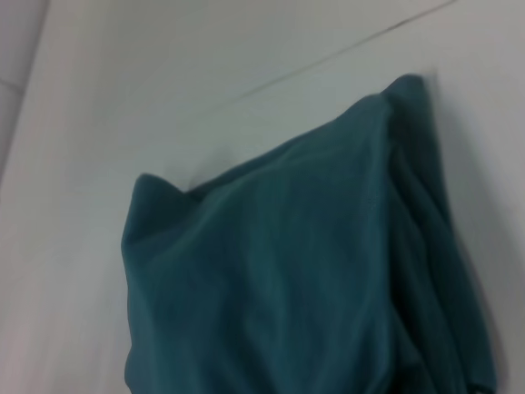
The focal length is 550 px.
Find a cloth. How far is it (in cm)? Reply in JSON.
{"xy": [302, 301], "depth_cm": 28.2}
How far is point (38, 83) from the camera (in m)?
0.884
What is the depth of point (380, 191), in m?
0.283
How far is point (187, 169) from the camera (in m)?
0.495
